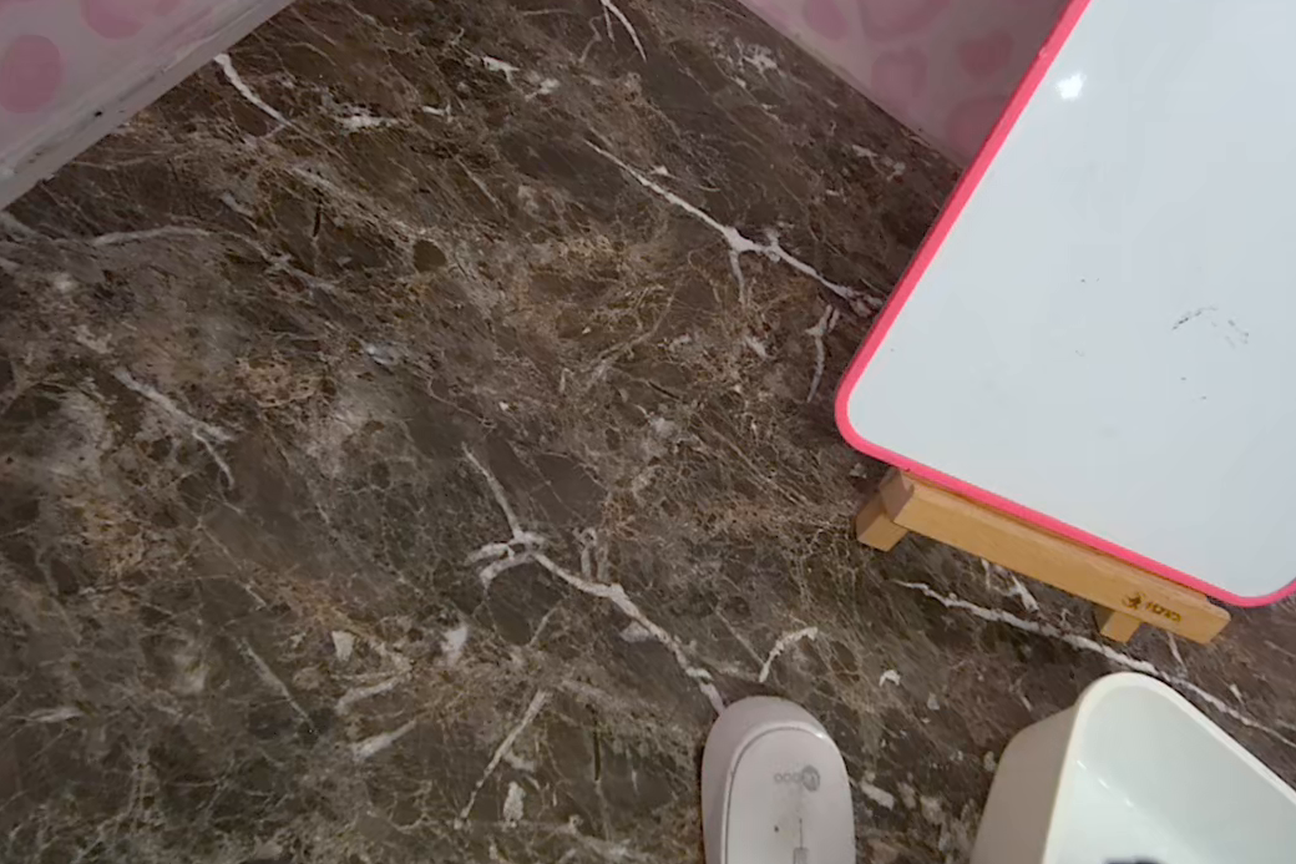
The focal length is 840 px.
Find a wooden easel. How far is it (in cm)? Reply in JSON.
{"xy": [1139, 600], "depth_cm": 40.1}
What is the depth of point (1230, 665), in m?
0.485
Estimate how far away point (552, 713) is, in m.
0.322
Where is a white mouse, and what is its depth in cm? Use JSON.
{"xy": [773, 766], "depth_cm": 31.6}
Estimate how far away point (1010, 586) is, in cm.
44.4
